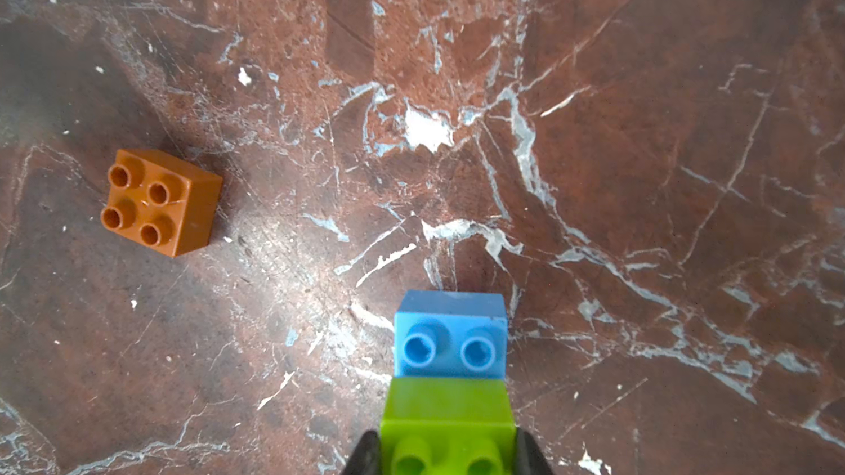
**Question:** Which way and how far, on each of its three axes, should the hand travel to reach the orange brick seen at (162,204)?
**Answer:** Left by 0.108 m, up by 0.032 m, forward by 0.070 m

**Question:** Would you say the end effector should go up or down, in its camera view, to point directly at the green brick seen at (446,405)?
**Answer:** Up

